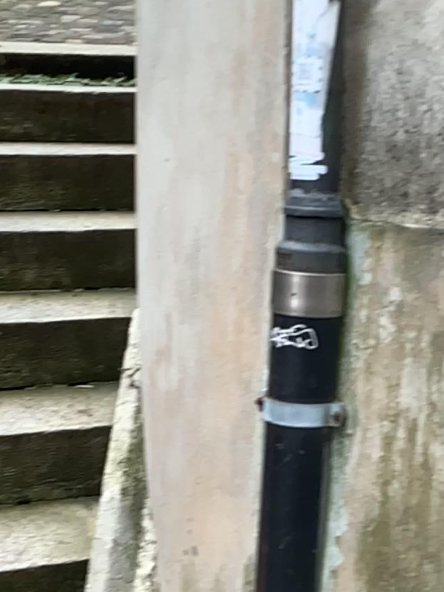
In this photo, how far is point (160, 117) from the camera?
2.00 metres

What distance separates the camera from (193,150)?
6.30 feet

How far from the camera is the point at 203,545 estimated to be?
1.90 metres

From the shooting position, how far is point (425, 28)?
1.63 metres

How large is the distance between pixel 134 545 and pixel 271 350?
77cm

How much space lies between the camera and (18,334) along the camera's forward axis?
2.99 meters

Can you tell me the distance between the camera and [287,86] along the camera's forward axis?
166 centimetres

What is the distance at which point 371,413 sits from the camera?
1.67 m

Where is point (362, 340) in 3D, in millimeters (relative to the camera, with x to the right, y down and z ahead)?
(211, 67, 1685)

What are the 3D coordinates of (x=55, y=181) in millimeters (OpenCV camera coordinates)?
(-496, -343, 3439)

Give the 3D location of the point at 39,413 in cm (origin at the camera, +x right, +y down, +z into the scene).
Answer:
(-43, 28, 271)

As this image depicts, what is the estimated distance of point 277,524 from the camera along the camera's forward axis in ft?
5.68

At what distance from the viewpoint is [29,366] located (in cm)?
292
